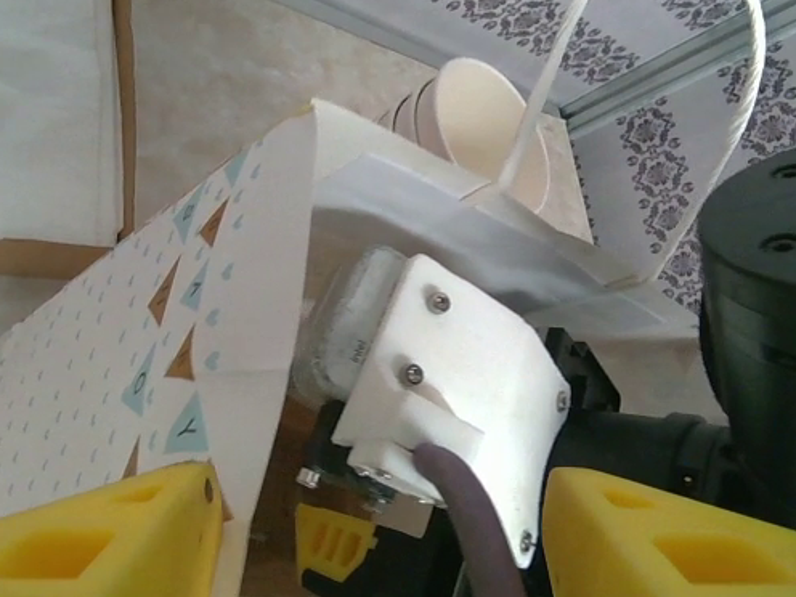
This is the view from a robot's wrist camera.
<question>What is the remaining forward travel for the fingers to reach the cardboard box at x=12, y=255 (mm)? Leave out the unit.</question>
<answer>202</answer>
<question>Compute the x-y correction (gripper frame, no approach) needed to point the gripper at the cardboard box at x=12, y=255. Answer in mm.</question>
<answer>left: 178; down: 56</answer>
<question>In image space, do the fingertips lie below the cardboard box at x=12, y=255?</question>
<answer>yes</answer>
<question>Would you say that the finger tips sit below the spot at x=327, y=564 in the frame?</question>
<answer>no</answer>
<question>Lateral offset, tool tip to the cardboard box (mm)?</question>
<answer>left: 178</answer>
